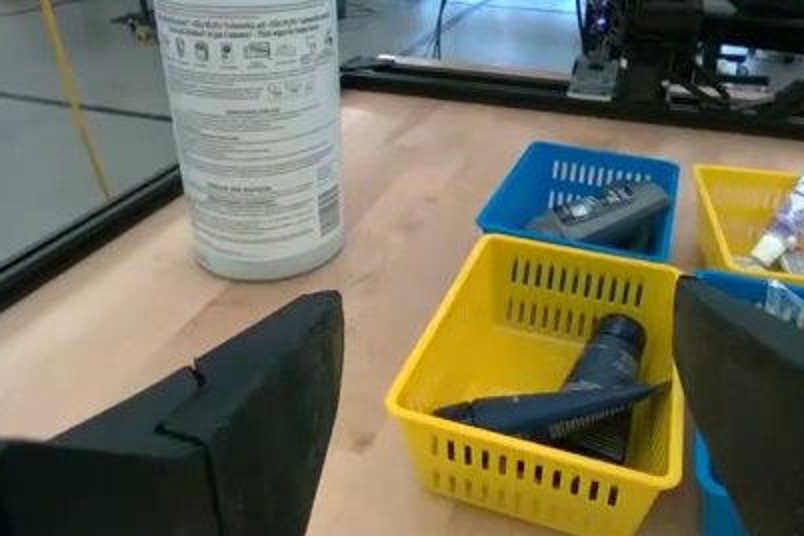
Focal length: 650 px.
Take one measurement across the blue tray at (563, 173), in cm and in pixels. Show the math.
Actual size ~ 12.2 cm
Edge pixels: (500, 184), (672, 213)
Size in the image = sqrt((672 - 500)**2 + (213 - 184)**2) = 174 px
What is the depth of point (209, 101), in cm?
37.3
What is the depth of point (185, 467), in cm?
5.6
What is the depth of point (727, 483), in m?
0.09
